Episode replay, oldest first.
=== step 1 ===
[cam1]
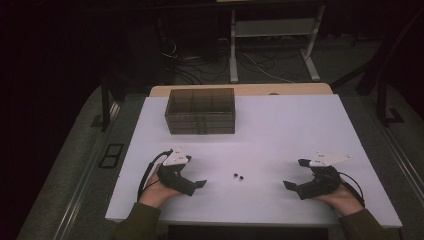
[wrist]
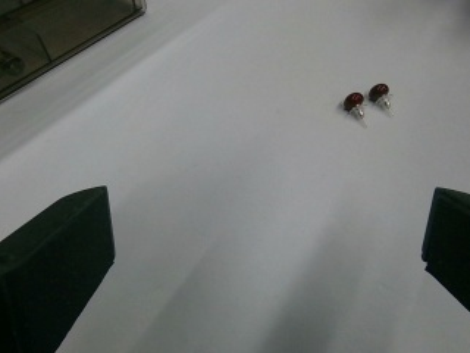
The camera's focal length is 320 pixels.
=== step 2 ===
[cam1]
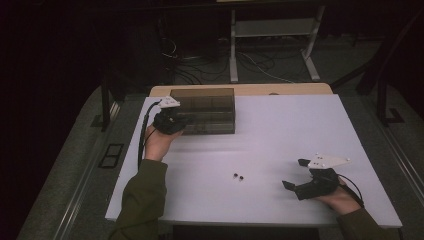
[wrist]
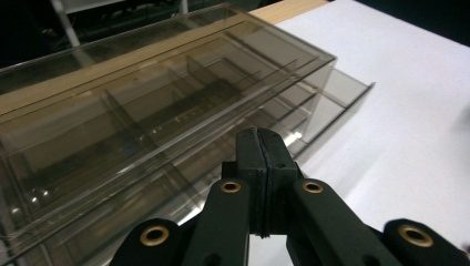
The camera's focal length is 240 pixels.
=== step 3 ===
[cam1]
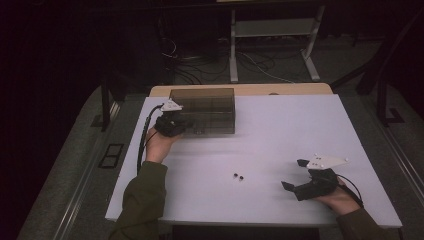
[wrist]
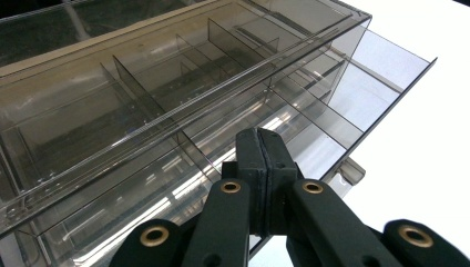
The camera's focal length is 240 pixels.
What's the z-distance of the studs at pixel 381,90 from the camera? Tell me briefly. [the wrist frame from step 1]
I'd estimate 18.7 centimetres.
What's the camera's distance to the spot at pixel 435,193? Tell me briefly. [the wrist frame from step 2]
The spot at pixel 435,193 sits about 24.2 centimetres away.
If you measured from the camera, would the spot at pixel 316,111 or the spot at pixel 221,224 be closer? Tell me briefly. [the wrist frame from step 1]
The spot at pixel 221,224 sits closer.
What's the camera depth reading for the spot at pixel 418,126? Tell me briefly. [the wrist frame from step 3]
Estimated at 25.1 centimetres.
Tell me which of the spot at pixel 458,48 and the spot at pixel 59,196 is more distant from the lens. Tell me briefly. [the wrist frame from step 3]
The spot at pixel 458,48 is the farther one.
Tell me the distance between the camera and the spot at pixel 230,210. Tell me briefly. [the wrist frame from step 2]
Approximately 6.2 centimetres.
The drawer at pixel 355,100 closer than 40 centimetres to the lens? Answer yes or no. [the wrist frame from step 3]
yes
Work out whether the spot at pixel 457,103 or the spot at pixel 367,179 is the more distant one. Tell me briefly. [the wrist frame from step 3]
The spot at pixel 457,103, by depth.
